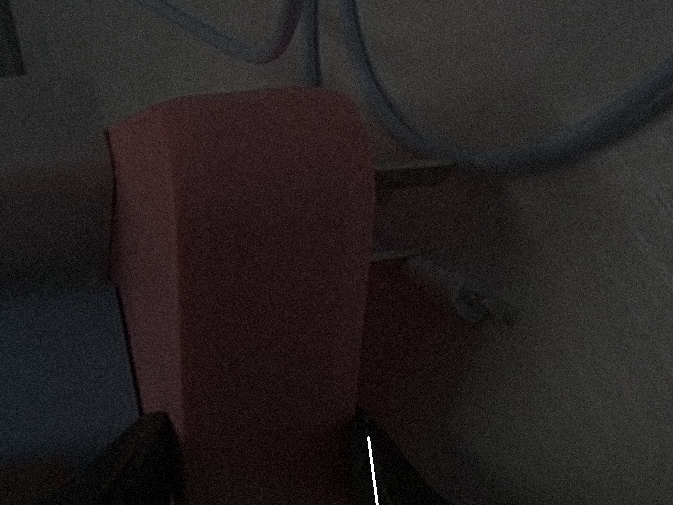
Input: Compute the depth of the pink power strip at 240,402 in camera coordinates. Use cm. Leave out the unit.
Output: 12.7
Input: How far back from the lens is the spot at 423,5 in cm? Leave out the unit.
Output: 15.4
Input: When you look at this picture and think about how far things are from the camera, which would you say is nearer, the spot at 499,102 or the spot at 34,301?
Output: spot at 499,102
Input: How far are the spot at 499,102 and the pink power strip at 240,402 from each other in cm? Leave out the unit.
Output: 6.4
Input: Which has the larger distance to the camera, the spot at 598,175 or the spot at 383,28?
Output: spot at 383,28
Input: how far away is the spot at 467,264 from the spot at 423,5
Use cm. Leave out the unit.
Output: 4.8
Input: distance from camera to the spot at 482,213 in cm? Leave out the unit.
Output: 14.0
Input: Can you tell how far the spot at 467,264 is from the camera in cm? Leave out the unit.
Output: 14.2
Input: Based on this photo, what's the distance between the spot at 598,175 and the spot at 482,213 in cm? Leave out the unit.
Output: 2.4
